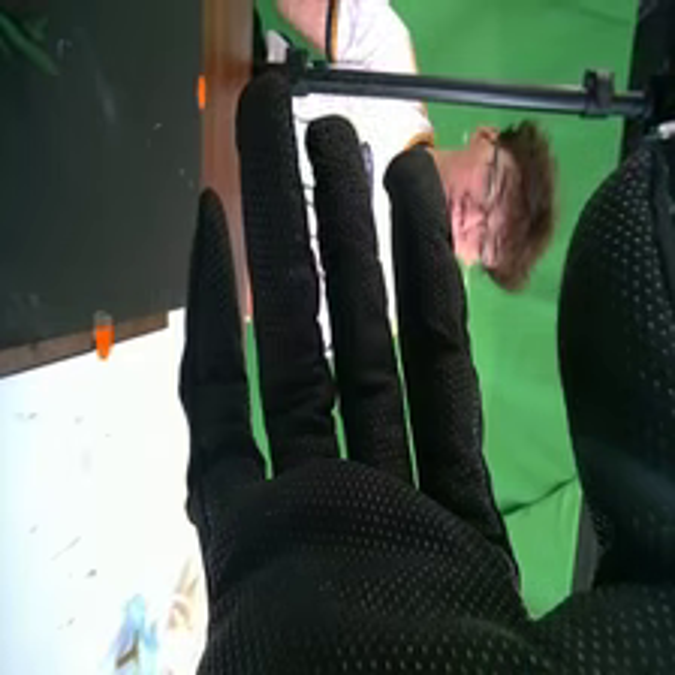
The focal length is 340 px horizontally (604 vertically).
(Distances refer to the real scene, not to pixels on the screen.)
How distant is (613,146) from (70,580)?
4.608 feet

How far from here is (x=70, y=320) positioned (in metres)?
0.196

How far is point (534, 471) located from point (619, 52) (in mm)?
759

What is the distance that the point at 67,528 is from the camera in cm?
20.3

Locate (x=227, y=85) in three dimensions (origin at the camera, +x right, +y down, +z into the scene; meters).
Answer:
(-0.129, -0.160, 0.385)

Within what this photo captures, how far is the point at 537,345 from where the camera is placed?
1115 mm

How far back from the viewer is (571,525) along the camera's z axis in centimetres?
115.4

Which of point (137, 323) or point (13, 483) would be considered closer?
point (13, 483)

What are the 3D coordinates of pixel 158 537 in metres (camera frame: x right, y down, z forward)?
(-0.157, 0.098, 0.290)

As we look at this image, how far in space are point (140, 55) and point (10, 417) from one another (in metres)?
0.153

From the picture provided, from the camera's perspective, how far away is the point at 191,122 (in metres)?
0.311

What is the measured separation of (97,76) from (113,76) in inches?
0.51

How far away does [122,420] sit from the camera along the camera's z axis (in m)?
0.242

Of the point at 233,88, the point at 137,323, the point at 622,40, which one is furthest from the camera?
the point at 622,40

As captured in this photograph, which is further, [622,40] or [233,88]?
[622,40]

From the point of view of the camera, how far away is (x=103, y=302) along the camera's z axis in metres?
0.220

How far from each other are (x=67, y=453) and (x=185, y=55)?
0.664ft

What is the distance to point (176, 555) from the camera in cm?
31.7

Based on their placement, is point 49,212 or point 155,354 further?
point 155,354

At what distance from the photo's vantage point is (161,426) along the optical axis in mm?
288

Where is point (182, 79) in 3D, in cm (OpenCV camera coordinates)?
(-13.7, -12.5, 29.3)

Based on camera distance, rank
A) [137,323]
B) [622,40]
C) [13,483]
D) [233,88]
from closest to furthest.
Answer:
1. [13,483]
2. [137,323]
3. [233,88]
4. [622,40]

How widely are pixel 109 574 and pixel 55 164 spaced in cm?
15.7
